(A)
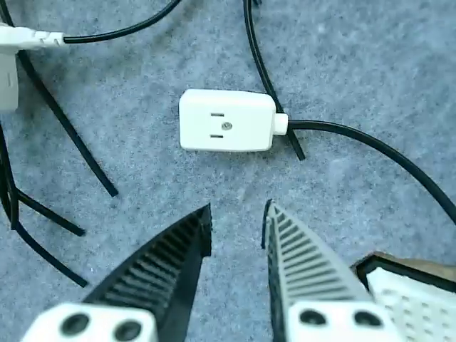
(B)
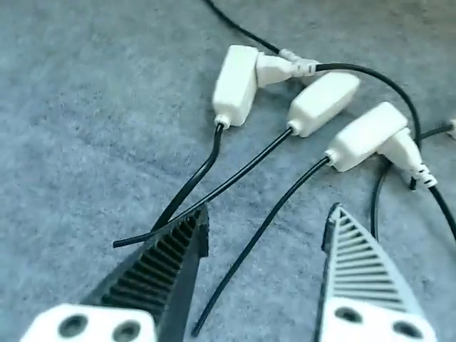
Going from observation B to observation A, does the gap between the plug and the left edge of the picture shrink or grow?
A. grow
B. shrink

B

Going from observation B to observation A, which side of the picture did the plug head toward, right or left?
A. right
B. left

B

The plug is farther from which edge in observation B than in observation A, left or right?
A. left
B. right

A

